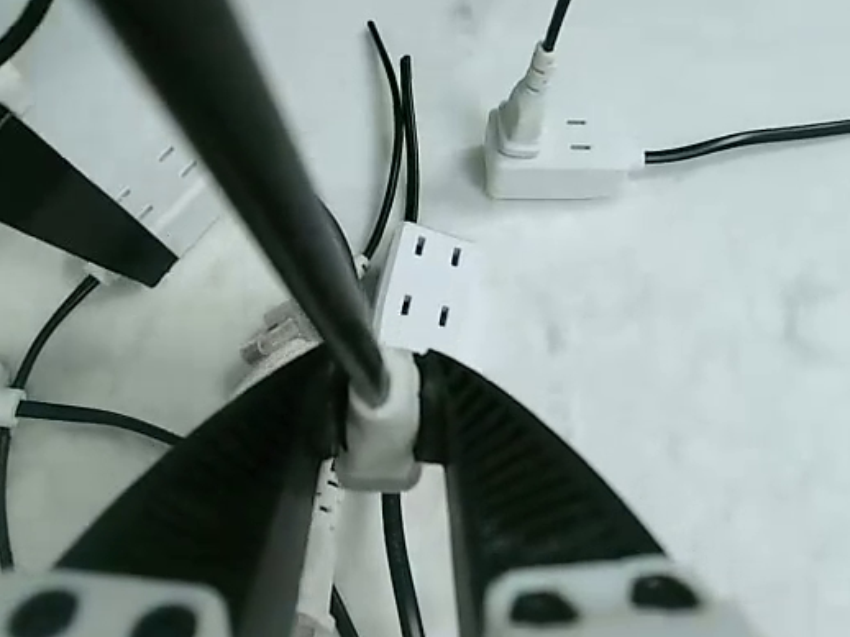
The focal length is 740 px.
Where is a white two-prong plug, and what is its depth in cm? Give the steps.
Location: (543, 155)
Endpoints: (491, 196), (579, 117)
Size in the image = sqrt((579 - 491)^2 + (196 - 117)^2) = 118 px
Physical size: about 4.3 cm
Distance from the camera = focal length * physical size / size in the image = 740 * 4.3 / 118 = 27.0 cm
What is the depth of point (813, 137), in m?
0.283
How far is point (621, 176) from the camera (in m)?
0.263
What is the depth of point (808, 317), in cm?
24.2
